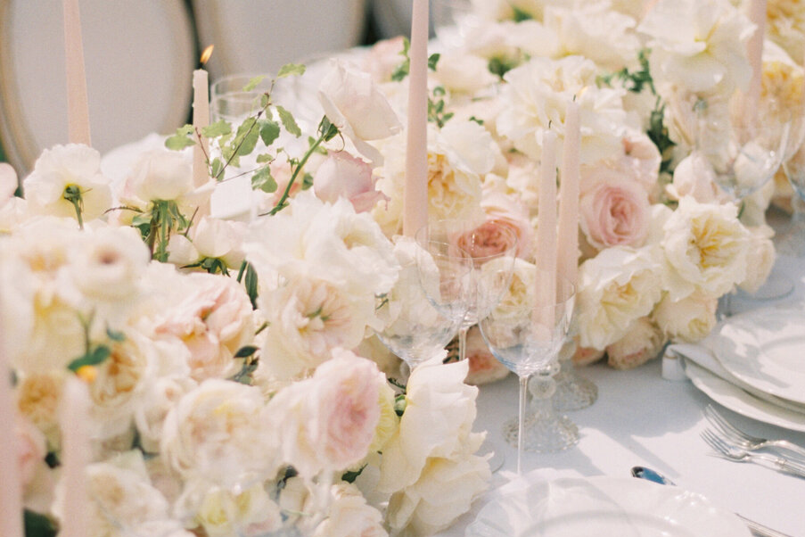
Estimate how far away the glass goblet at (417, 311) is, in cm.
139.2
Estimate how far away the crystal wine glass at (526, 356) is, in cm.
139.6
